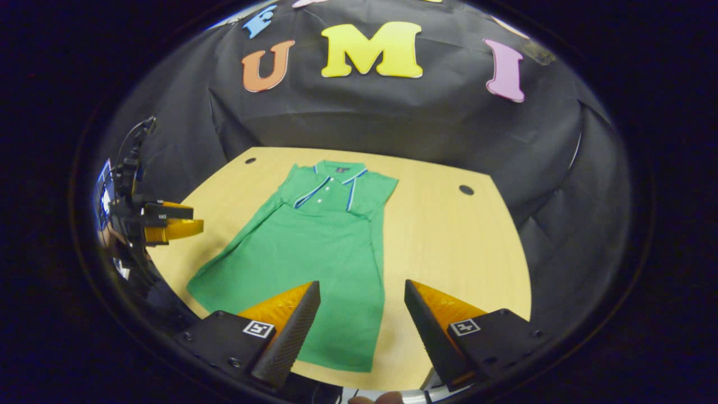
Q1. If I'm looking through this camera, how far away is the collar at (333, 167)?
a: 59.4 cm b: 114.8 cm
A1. a

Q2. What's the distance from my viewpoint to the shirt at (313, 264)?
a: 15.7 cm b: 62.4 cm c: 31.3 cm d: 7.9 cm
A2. c

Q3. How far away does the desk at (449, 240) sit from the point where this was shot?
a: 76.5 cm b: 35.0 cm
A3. b

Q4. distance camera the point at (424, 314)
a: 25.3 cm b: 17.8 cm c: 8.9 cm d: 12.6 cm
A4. c

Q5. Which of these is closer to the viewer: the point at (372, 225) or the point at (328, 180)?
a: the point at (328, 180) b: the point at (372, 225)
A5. b

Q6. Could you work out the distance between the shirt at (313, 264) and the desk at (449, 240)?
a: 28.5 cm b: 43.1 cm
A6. a

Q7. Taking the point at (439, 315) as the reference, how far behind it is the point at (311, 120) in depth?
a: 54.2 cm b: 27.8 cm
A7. a

